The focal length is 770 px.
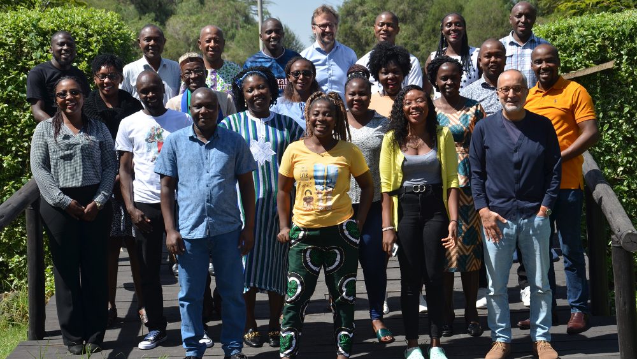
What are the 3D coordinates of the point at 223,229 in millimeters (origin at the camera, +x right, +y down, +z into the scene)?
(-685, 357, 5512)

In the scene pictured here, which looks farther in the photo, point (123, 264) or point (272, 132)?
point (123, 264)

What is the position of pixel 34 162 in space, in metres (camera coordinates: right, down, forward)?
(-2.16, -0.13, 5.84)

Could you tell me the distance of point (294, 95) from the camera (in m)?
6.73

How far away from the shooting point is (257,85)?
5.95 meters

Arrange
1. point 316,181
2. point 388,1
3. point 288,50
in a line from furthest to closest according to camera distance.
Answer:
point 388,1 → point 288,50 → point 316,181

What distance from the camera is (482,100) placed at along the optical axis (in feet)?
21.0

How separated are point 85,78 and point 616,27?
5.22 meters

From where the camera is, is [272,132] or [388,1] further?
[388,1]

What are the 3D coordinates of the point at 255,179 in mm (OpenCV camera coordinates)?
(-492, 0, 6008)

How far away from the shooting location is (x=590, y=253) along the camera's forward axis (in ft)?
22.4

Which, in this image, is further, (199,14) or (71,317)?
(199,14)

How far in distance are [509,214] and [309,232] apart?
56.8 inches

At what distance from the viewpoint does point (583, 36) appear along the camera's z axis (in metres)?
7.60

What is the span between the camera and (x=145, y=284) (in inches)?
240

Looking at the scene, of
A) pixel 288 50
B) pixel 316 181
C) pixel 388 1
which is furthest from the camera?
pixel 388 1

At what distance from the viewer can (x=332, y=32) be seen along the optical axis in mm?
7945

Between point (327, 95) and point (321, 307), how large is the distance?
2.25m

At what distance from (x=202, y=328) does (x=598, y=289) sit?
351 centimetres

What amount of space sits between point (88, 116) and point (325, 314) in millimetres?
2681

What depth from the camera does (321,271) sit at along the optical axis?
26.2 ft

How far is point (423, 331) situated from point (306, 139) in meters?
1.99

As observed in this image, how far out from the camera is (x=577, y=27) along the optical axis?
7648mm
